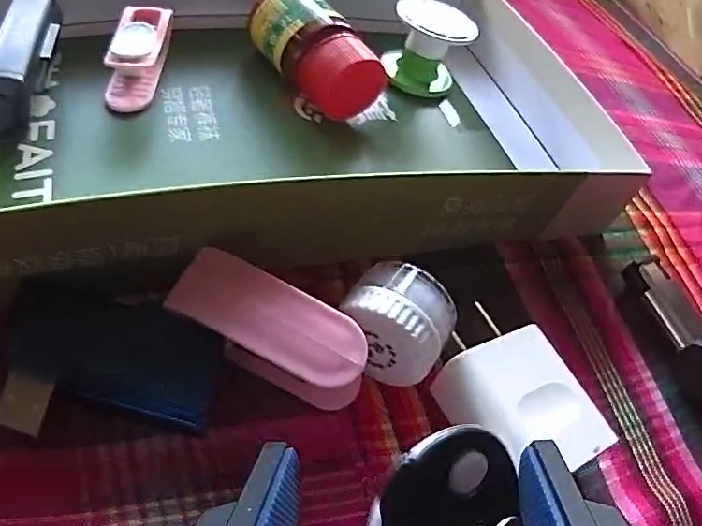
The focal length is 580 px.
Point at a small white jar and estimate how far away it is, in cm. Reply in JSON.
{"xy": [403, 317], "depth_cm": 12.9}
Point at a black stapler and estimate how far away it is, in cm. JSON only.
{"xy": [20, 60], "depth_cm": 13.6}
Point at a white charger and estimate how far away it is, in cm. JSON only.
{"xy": [525, 397], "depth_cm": 13.6}
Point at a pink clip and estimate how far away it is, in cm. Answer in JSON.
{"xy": [137, 55], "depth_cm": 15.7}
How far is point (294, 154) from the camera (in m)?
0.184
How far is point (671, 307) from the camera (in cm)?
19.2
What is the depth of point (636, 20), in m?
0.439
